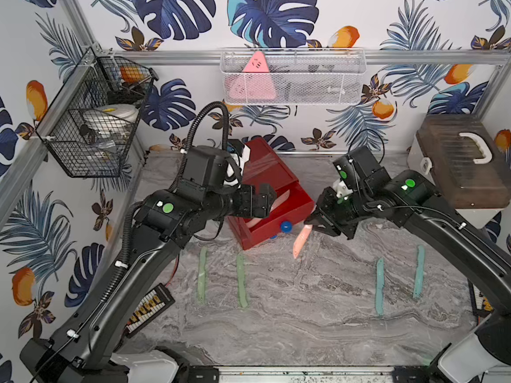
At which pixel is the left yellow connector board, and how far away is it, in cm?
(167, 299), 87.6 cm
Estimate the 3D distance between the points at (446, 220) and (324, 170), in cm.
73.7
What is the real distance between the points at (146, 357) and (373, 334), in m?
0.55
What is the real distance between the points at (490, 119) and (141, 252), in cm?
114.4
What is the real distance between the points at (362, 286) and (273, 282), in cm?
24.9
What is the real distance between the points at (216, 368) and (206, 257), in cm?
29.8
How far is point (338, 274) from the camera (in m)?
0.94
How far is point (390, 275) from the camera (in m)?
0.94
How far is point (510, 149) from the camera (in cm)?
97.5
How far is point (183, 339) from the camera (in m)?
0.83
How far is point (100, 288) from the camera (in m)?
0.42
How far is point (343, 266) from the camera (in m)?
0.96
